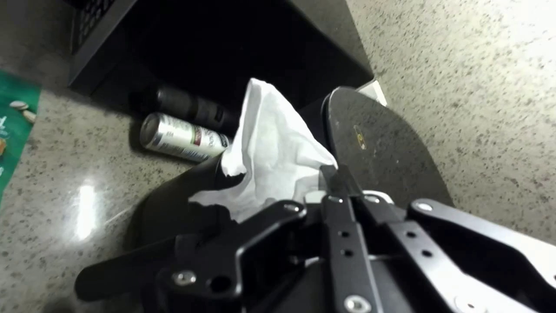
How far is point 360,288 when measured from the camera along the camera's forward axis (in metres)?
0.073

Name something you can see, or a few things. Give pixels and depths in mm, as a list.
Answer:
- crumpled white napkin [280, 152]: 174 mm

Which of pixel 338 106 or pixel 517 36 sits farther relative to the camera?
pixel 517 36

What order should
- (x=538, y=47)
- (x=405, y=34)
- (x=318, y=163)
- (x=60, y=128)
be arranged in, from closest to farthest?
(x=318, y=163) → (x=60, y=128) → (x=538, y=47) → (x=405, y=34)

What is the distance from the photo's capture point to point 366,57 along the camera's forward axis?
495 mm

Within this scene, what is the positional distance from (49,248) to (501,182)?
52.6 cm

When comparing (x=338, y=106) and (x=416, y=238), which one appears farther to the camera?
(x=338, y=106)

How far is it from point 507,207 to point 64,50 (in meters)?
0.606

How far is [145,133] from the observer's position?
17.51 inches

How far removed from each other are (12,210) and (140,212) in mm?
129

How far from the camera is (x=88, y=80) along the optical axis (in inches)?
14.73

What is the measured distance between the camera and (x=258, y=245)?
0.102m

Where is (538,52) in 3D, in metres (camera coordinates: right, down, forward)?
(0.332, -0.134, 0.410)

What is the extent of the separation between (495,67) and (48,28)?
60.0 centimetres

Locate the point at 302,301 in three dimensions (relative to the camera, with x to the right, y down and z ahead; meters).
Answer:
(0.006, 0.035, 0.078)

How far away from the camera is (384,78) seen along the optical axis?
0.544 m

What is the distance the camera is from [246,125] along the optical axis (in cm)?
17.9

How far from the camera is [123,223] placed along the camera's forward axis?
1.272 feet
